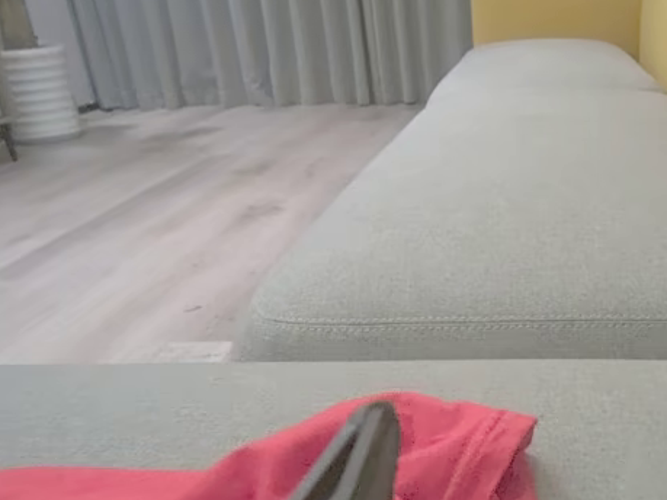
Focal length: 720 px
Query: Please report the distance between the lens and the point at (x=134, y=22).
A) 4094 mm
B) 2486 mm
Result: A)
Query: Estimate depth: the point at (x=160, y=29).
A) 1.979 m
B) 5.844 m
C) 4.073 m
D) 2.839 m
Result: C)
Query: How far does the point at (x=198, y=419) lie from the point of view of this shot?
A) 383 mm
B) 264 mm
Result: A)
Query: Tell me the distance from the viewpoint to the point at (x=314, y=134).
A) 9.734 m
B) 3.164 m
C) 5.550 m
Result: B)
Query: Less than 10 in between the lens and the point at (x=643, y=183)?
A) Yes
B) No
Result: B)
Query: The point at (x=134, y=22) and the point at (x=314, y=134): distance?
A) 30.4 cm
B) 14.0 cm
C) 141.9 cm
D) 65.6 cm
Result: C)
